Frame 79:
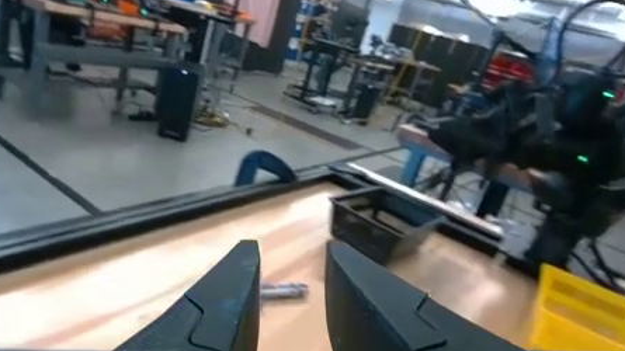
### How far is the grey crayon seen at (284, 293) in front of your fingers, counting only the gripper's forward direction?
roughly 29.7 cm

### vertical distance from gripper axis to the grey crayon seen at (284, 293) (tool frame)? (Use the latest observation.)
down: 20.3 cm

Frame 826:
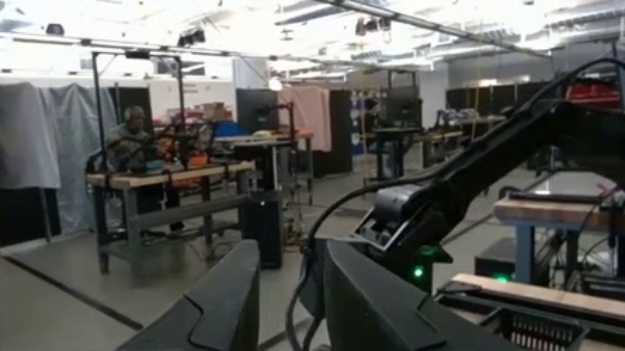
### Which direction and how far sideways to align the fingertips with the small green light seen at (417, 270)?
right: 15.1 cm

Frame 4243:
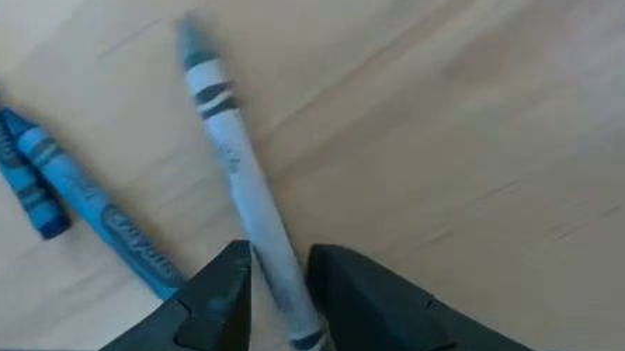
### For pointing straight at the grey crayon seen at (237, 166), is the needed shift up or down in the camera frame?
up

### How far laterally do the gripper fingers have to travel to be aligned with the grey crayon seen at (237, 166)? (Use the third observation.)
left: 1.4 cm

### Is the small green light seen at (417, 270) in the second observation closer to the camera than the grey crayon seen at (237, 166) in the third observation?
no

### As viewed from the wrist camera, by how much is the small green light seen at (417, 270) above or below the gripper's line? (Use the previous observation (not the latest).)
down: 17.8 cm

